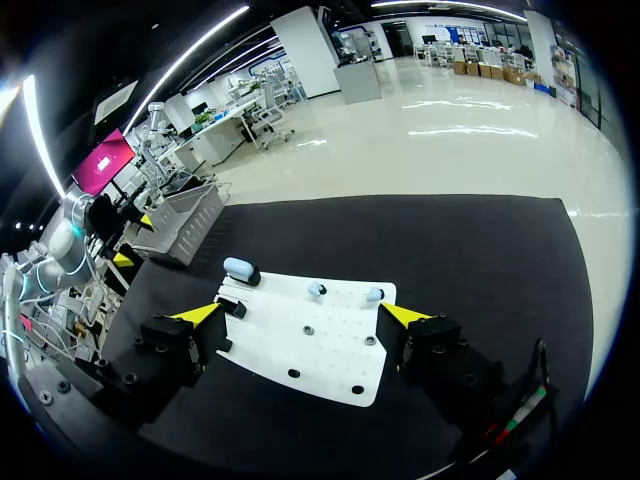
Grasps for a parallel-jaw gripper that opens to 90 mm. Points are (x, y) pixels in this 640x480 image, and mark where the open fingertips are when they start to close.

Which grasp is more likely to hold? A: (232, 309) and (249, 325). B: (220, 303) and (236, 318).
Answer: A

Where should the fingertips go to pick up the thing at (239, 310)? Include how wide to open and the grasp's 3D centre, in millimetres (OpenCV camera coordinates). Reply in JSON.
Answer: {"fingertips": [[235, 304], [252, 323]], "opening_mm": 53, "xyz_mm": [-100, 124, 300]}

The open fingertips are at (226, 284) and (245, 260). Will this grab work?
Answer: Yes

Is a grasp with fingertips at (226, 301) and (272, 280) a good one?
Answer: No

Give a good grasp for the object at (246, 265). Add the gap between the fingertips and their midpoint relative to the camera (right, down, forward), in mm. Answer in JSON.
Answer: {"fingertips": [[237, 287], [251, 261]], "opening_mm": 52, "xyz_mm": [-105, 68, 335]}

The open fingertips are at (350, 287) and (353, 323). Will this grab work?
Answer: No

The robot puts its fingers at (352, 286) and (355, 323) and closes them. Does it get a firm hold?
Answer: No

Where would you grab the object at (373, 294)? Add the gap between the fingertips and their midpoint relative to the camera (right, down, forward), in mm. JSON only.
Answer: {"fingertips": [[361, 304], [391, 294]], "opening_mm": 40, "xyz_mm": [84, 81, 244]}

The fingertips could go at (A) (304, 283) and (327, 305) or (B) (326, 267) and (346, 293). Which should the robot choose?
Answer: A

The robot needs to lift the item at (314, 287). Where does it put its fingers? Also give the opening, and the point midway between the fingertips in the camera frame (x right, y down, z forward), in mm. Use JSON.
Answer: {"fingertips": [[314, 304], [322, 280]], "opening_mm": 37, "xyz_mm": [14, 81, 285]}

